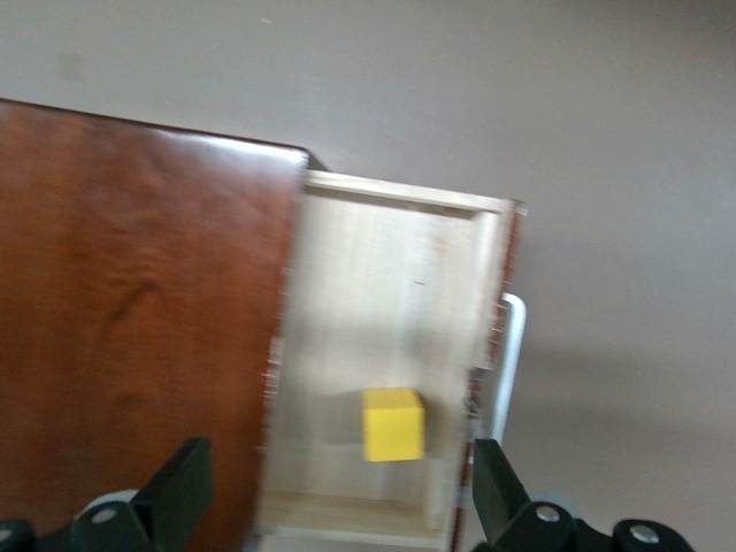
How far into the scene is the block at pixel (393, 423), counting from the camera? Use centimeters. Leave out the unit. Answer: 39.3
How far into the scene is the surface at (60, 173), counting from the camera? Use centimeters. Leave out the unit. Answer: 31.8
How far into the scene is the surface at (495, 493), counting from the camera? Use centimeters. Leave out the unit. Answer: 11.9
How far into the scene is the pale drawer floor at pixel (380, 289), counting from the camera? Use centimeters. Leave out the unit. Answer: 42.3
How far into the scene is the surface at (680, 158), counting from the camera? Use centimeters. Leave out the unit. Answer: 50.9
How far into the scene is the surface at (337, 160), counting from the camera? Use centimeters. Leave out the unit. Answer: 51.7
